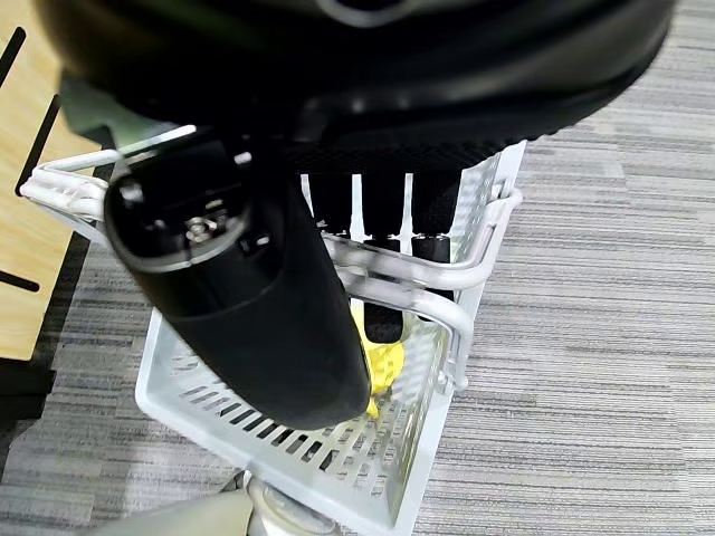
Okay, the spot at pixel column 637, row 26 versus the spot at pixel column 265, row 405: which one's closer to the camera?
the spot at pixel column 637, row 26

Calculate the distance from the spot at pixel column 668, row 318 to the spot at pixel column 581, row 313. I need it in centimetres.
I'd say 17.2 centimetres.

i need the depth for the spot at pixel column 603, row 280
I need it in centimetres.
Approximately 67.6 centimetres.

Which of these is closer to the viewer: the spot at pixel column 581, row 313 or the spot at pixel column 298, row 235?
Closer: the spot at pixel column 298, row 235

